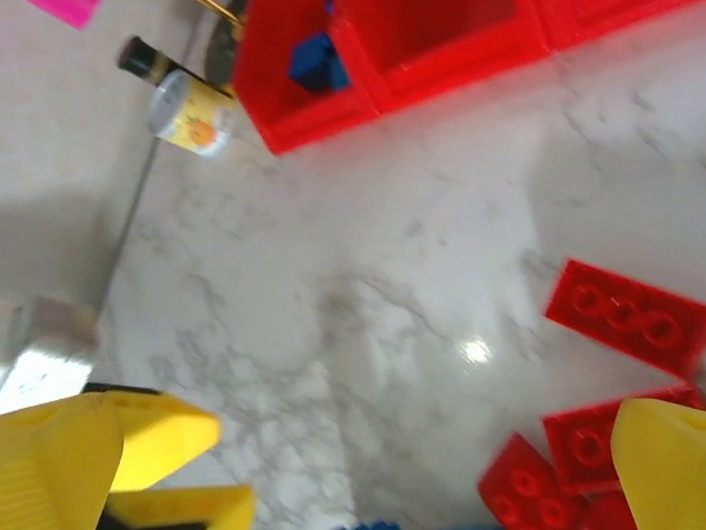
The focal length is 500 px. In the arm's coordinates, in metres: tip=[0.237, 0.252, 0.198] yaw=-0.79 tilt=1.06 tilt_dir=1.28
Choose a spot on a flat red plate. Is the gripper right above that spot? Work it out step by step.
Flat red plate: at (631, 316)
Spot straight below the gripper: (641, 449)
Error right in the picture: about 0.013 m
Error up in the picture: about 0.053 m
Picture right, in the arm's axes = (cos(yaw), sin(yaw)) = (cos(-0.79), sin(-0.79)) = (0.704, -0.710)
Picture up, in the arm's axes = (-sin(yaw), cos(yaw)) = (0.710, 0.704)
Move = error right * picture right + error up * picture up = 0.013 * (0.704, -0.710) + 0.053 * (0.710, 0.704) = (0.047, 0.028) m
New position = tip + move = (0.237, 0.252) + (0.047, 0.028) = (0.284, 0.280) m
Length of the move = sqrt(0.047^2 + 0.028^2) = 0.055 m
Lined up (within 0.02 m)? 0.055 >= 0.02, so no
